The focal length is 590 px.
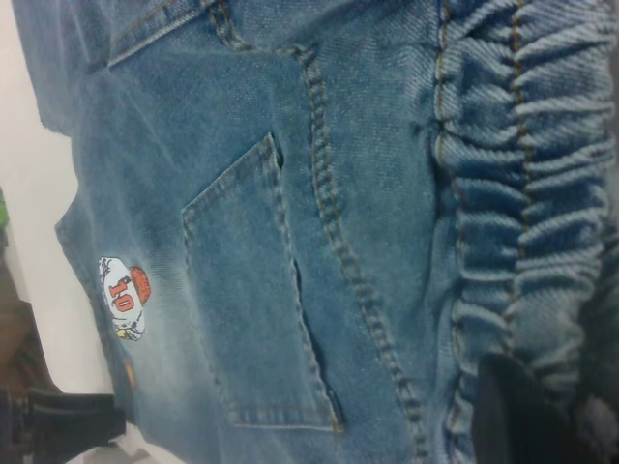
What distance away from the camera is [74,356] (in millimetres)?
677

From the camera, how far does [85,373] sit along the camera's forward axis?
0.653 metres

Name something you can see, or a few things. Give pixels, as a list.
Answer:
- elastic (542, 291)

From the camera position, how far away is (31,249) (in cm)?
76.6

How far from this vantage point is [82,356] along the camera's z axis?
64.7 centimetres

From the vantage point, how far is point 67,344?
701 mm
